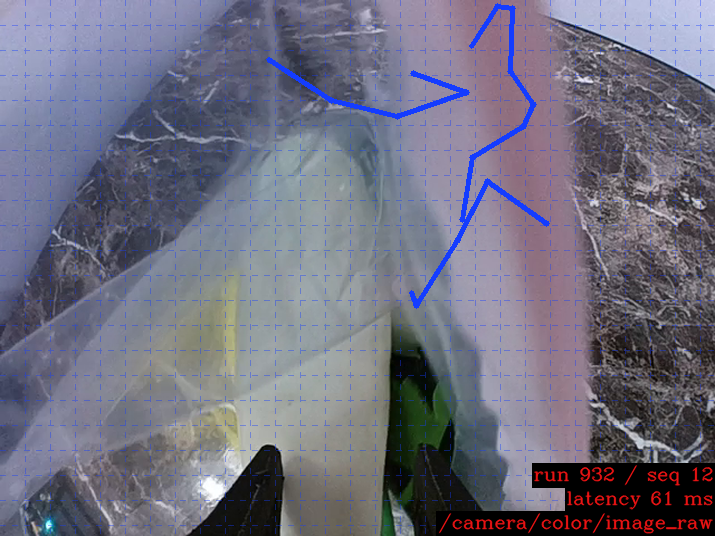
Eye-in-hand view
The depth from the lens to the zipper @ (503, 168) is 28.4cm.
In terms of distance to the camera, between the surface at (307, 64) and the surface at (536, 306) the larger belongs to the surface at (307, 64).
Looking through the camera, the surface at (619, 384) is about 20.9cm away.
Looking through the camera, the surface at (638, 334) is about 21.5cm away.
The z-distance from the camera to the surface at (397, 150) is 31.2cm.
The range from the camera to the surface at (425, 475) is 8.2cm.
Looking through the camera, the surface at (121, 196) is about 39.3cm away.
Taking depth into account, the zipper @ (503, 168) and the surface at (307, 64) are 24.5cm apart.
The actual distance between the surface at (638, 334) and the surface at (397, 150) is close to 24.0cm.
